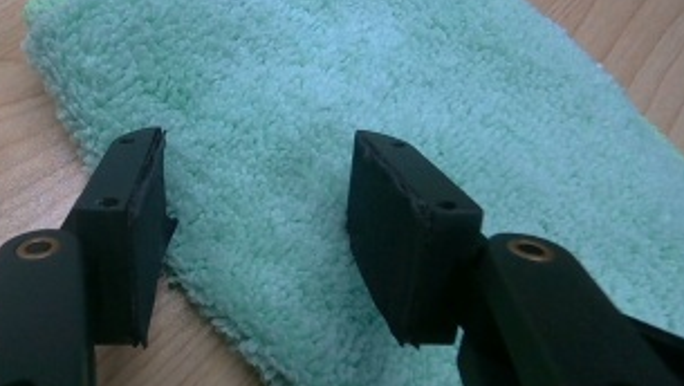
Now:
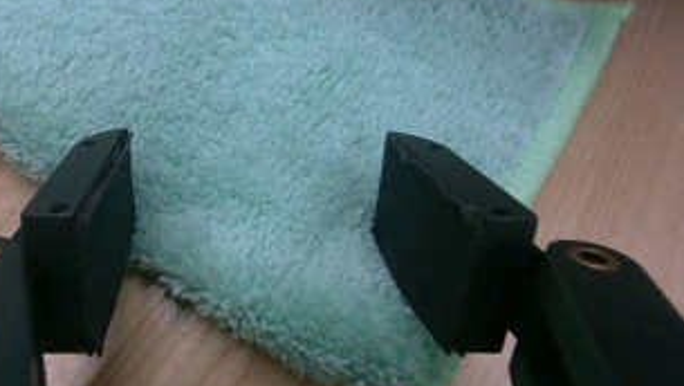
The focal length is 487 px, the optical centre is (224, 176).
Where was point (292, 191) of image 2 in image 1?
moved
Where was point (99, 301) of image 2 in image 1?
on the gripper
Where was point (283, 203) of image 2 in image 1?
moved
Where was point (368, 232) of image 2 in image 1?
moved
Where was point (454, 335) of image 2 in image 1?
on the gripper
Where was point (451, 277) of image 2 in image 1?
on the gripper
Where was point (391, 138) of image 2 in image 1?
on the gripper
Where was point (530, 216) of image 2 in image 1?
on the gripper
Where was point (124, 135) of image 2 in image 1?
on the gripper
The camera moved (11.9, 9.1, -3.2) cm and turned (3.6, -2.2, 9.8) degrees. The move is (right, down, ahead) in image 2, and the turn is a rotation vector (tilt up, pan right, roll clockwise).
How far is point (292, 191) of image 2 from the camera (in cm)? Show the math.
Same point in image 1: it moved, so can't triangulate
Depth by eye ≈ 9.9 cm
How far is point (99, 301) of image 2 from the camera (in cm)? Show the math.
Same point in image 1: it moves with the camera, so can't triangulate
Depth by eye ≈ 7.5 cm
